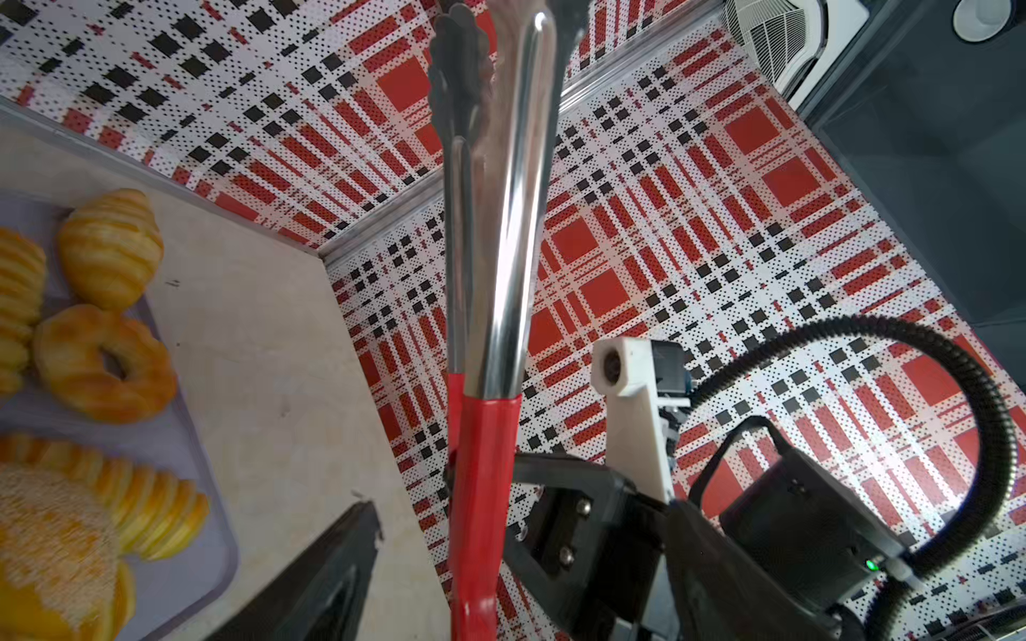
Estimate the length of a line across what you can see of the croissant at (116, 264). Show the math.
True size ~ 10.0 cm
Edge pixels: (94, 201), (130, 305)
Size in the image = sqrt((130 - 94)**2 + (305 - 201)**2) = 110 px
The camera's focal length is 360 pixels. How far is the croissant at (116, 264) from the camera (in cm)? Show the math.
Depth = focal length * true size / size in the image = 360 * 10.0 / 110 = 32.7 cm
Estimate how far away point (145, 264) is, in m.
0.36
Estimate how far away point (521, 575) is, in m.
0.16
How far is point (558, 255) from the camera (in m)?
0.71
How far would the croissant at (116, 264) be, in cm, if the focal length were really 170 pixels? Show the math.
Depth = focal length * true size / size in the image = 170 * 10.0 / 110 = 15.5 cm
